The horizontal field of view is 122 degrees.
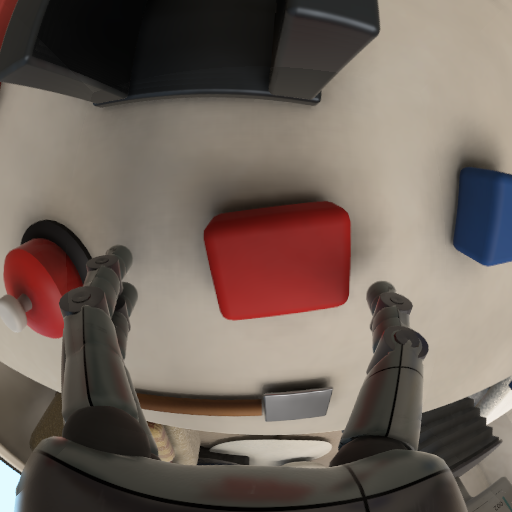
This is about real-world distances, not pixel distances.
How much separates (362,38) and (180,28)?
11.5 centimetres

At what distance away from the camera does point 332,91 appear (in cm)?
11.7

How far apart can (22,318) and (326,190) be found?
0.727ft

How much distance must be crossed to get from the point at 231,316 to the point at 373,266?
105mm

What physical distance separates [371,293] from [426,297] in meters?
0.099

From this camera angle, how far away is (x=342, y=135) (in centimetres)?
12.7

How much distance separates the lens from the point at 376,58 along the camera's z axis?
0.106 meters

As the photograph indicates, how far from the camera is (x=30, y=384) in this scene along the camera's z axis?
2.223 ft

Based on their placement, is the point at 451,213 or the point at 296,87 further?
the point at 451,213

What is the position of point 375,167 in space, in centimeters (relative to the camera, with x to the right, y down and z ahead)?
(7.6, -5.7, 13.4)

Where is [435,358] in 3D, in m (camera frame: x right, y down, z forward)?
(0.204, 0.116, 0.204)

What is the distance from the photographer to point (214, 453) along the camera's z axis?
64.13 inches

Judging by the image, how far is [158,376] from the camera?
0.201m

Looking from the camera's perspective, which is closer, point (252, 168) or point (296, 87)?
point (296, 87)

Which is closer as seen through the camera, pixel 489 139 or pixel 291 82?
pixel 291 82

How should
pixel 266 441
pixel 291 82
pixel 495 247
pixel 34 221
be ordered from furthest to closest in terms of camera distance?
pixel 266 441, pixel 34 221, pixel 495 247, pixel 291 82

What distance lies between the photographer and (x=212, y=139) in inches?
5.06

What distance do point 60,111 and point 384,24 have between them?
0.783ft

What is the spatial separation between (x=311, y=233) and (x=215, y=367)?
14.8 centimetres

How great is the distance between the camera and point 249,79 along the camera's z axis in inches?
4.15

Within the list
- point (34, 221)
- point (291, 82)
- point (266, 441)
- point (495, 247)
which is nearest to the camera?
point (291, 82)

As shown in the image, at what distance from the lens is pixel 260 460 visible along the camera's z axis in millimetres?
1693

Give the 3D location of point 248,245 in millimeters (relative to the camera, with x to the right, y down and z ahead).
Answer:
(-4, -5, 117)
